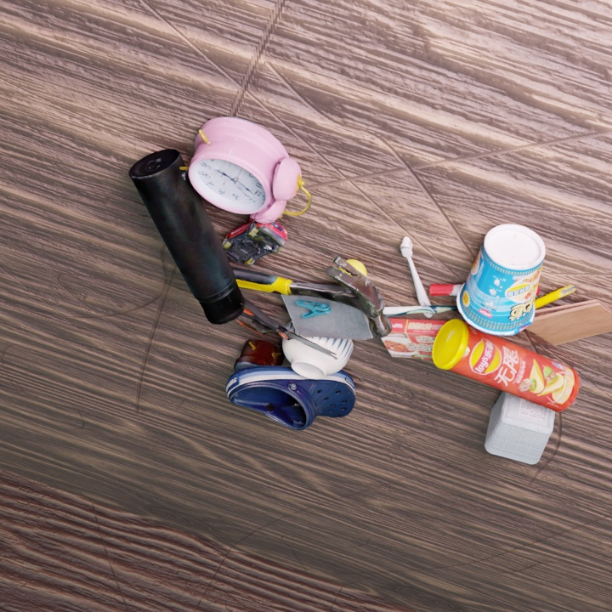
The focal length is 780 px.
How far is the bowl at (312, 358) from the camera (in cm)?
126.6
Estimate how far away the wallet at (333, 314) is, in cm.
116.8
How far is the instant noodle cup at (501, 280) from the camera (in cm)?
92.8
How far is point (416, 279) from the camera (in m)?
1.046
